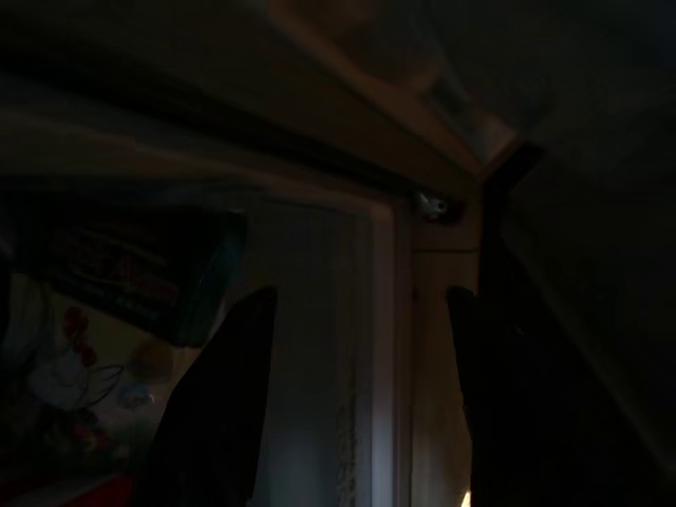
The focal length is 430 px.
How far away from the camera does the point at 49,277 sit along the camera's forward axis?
231 mm

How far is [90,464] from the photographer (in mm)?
226

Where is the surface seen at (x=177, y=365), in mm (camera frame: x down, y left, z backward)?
(59, 85, -223)

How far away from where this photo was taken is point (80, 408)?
0.22 m

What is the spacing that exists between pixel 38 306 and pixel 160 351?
0.235 feet

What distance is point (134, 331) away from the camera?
0.734ft

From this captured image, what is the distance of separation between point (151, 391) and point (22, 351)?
2.92 inches

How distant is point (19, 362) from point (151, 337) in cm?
7.3

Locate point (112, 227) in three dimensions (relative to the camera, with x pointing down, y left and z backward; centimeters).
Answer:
(-1.4, 12.4, -23.2)

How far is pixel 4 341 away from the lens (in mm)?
229

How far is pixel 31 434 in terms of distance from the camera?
0.731ft

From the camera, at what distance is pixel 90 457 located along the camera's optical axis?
0.736ft

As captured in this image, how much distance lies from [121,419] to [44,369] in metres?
0.05

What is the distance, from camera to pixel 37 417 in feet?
0.73

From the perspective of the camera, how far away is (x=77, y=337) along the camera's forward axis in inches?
8.81

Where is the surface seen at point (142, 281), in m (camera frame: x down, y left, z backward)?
(0.015, 0.106, -0.226)
